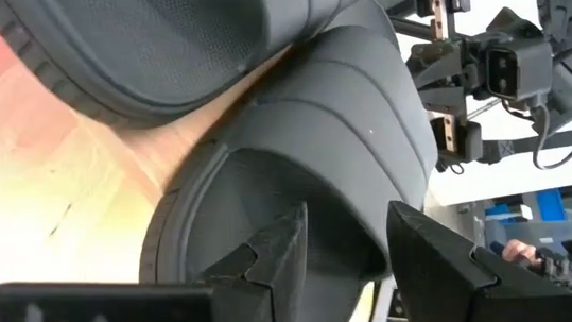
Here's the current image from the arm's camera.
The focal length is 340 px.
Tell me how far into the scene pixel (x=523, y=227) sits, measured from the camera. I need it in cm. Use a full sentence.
The distance between the lens and pixel (x=523, y=227) is 282.6 centimeters.
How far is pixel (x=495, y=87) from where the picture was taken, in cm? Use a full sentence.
The estimated depth of pixel (x=495, y=87) from the camera is 31.1 centimeters.
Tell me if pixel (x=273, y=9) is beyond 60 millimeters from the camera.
yes
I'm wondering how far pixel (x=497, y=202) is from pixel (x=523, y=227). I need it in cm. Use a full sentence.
The direct distance between pixel (x=523, y=227) and pixel (x=497, y=202) works out to 33.2 centimeters.
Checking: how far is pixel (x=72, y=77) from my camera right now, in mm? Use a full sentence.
The range from the camera to pixel (x=72, y=77) is 92 millimeters.
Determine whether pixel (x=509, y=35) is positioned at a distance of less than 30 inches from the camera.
yes
